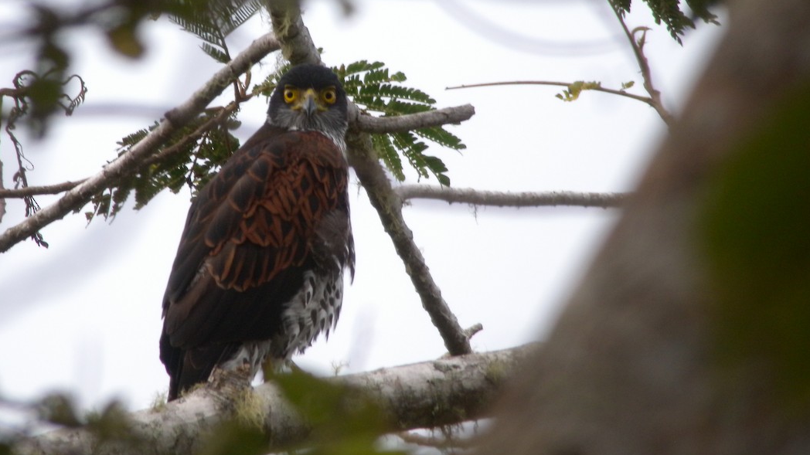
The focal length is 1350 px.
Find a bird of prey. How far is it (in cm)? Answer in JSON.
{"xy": [266, 239], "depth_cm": 166.0}
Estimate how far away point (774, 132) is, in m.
0.67
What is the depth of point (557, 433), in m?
0.69
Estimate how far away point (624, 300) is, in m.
0.70
